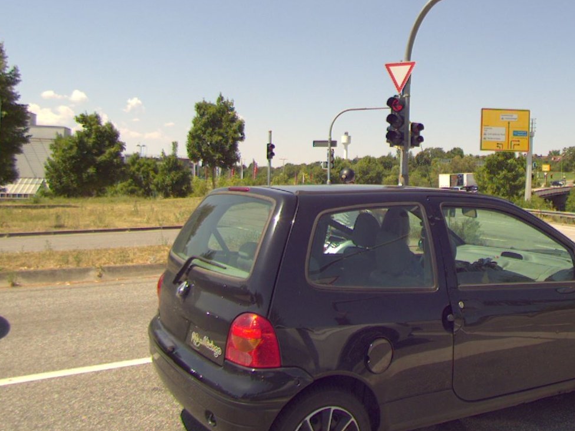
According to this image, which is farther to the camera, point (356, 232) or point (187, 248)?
point (356, 232)

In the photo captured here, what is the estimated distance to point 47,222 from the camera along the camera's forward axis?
15853mm

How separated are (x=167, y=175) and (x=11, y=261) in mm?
46296

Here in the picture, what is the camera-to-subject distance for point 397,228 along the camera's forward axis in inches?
147

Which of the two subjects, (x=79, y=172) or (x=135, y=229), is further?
(x=79, y=172)

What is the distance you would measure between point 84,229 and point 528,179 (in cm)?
4112

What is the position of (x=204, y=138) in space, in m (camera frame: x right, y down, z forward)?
(-6.35, -5.86, 46.50)

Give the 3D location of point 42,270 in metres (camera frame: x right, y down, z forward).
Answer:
(-3.09, 0.66, 8.00)

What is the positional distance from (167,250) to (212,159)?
4230cm

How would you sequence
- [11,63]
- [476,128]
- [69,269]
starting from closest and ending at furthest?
[69,269] < [11,63] < [476,128]

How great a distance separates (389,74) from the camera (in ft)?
45.7

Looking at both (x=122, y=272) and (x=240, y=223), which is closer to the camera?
(x=240, y=223)

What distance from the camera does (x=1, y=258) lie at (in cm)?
841

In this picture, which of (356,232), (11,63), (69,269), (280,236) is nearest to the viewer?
(280,236)

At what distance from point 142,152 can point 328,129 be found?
38.4m

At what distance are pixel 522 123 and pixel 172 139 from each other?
3131 centimetres

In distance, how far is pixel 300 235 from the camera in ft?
8.74

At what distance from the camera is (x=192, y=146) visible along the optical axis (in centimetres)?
4490

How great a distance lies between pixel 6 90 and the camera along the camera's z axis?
25.1m

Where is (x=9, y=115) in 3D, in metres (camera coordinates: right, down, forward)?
(-11.34, -4.03, 25.64)

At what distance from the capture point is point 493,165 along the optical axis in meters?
59.1

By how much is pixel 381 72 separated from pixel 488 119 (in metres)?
37.0

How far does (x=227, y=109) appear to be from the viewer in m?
46.6
